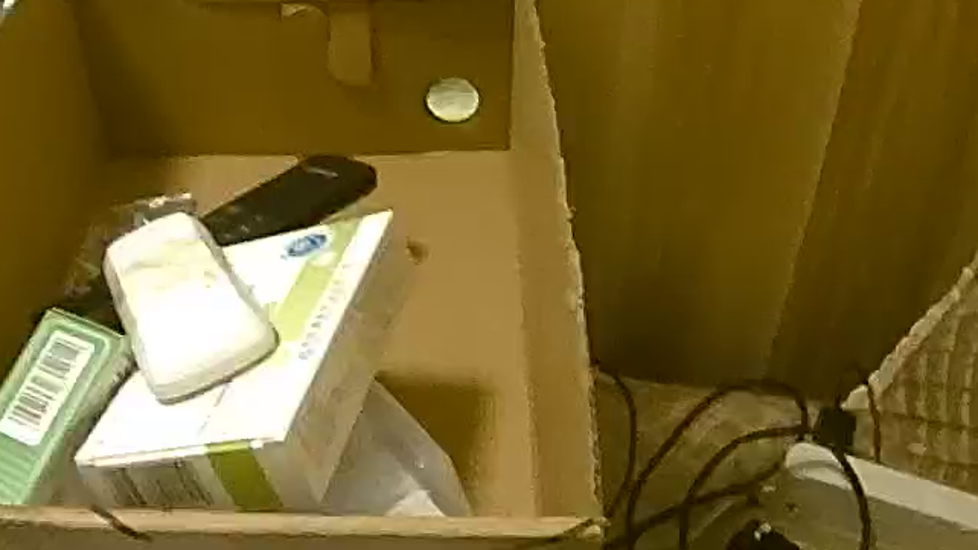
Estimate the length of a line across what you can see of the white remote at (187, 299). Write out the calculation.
Real size ~ 3.8 cm
Edge pixels: (127, 330), (236, 275)
Size in the image = sqrt((236 - 127)**2 + (330 - 275)**2) = 122 px
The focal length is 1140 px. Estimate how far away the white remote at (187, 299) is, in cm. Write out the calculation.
Depth = focal length * real size / size in the image = 1140 * 3.8 / 122 = 35.5 cm
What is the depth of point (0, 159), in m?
0.429
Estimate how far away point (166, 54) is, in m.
0.521
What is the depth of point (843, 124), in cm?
79.0
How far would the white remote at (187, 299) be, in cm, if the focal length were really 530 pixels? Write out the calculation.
Depth = focal length * real size / size in the image = 530 * 3.8 / 122 = 16.5 cm
